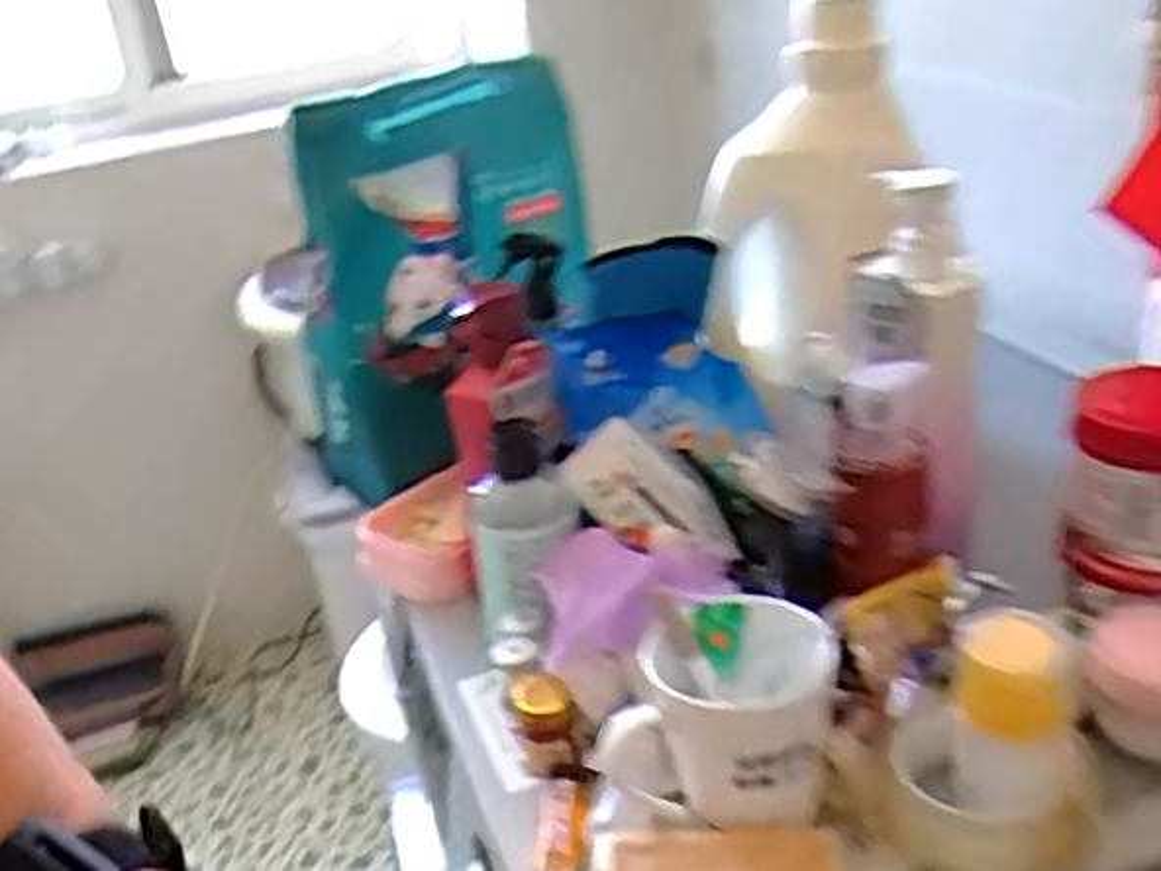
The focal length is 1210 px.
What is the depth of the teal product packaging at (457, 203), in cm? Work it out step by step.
Endpoints: (430, 74), (430, 474)
Real span ≈ 28.0 cm
Span in pixels = 474 - 74 = 400 px
Distance = focal length * real span / span in pixels = 1210 * 28.0 / 400 = 84.7 cm
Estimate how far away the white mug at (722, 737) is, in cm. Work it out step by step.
Endpoints: (602, 726), (831, 726)
Real span ≈ 10.5 cm
Span in pixels = 831 - 602 = 229 px
Distance = focal length * real span / span in pixels = 1210 * 10.5 / 229 = 55.5 cm
